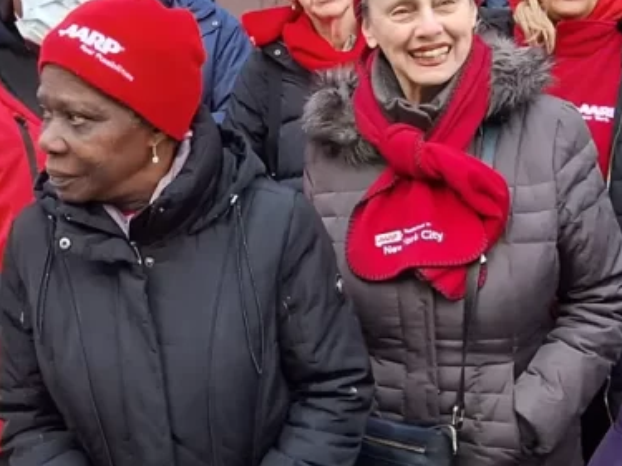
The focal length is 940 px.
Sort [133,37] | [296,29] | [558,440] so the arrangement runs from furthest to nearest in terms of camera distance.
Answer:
[296,29], [558,440], [133,37]

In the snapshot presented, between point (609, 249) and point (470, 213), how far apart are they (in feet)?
1.23

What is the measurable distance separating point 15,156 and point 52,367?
2.23 ft

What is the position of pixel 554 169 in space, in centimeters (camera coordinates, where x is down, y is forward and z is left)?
(-15, 228, -57)

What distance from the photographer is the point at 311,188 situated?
244 centimetres

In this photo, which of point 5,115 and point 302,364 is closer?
point 302,364

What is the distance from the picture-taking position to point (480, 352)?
227cm

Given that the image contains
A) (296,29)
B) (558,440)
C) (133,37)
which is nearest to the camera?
(133,37)

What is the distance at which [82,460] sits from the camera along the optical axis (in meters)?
2.04

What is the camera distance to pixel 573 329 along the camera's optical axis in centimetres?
231

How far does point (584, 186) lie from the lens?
2.30 metres

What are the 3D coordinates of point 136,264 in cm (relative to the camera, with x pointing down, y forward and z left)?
(7, 194, 37)

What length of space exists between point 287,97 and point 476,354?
1.08m

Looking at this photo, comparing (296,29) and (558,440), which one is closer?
(558,440)

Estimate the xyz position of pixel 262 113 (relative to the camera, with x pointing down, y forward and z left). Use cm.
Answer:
(-37, 296, 16)

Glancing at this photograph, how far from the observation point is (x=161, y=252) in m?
1.98

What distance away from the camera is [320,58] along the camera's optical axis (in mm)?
2932

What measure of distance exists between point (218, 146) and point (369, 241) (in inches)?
18.3

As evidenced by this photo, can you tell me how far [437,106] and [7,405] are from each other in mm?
1218

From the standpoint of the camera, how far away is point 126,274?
196 centimetres

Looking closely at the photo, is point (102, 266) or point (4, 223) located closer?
point (102, 266)

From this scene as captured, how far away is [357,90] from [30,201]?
90 centimetres

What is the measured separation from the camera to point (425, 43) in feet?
7.53
